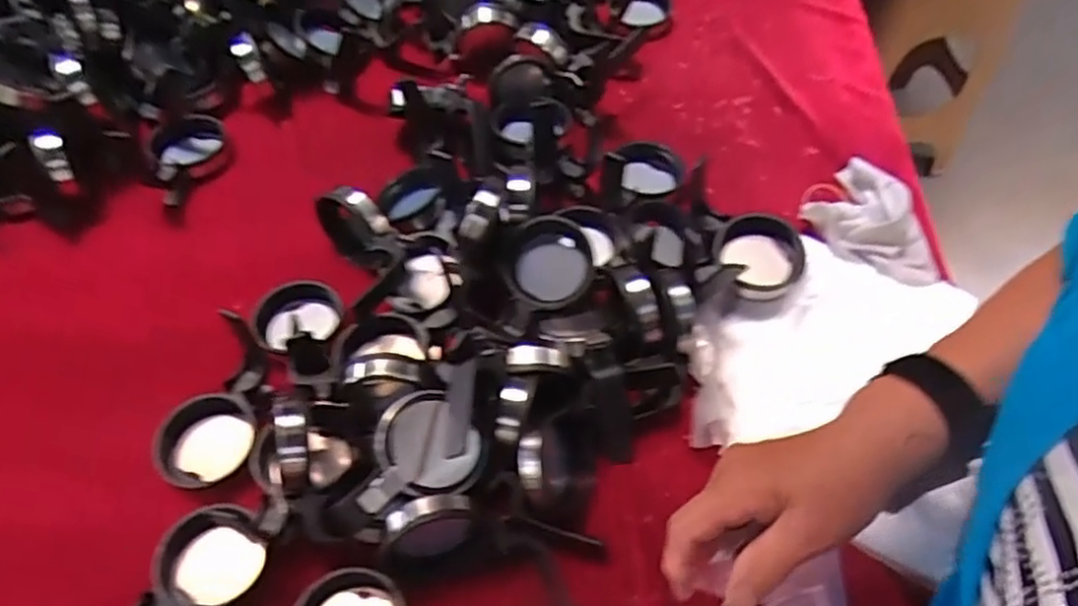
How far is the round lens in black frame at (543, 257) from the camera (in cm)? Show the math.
Opposite edges: (548, 215), (548, 312)
Real size ≈ 7.7 cm
Apparent size = 312 - 215 = 97 px
Focal length ≈ 720 px
Depth = focal length × real size / apparent size = 720 × 7.7 / 97 = 57.2 cm
